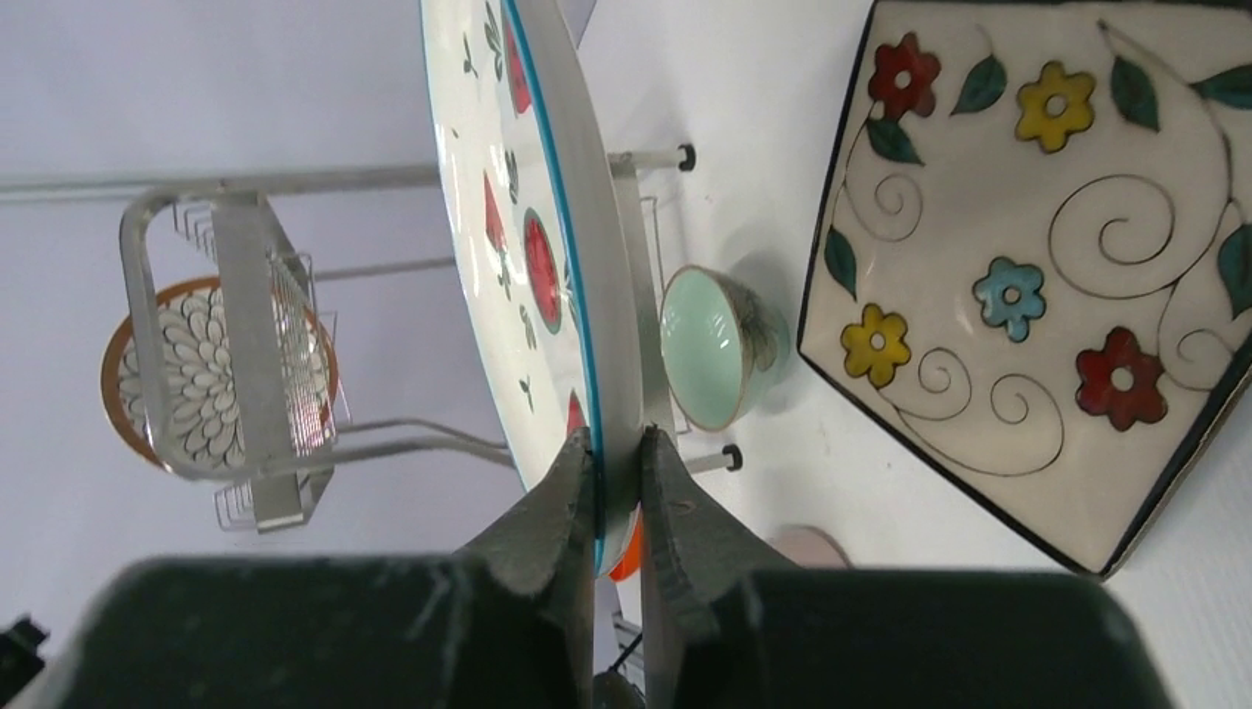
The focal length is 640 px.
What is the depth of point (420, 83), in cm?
80.2
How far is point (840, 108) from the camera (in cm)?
37.6
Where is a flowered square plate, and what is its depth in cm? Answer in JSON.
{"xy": [1028, 318], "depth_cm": 27.7}
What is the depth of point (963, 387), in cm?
31.2
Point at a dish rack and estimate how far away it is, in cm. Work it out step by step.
Pixel: (228, 228)
Edges: (254, 180), (334, 469)
Span in pixels = sqrt((334 - 254)**2 + (469 - 180)**2) = 300 px
Physical span ~ 20.2 cm
Distance = focal length * physical span / span in pixels = 640 * 20.2 / 300 = 43.1 cm
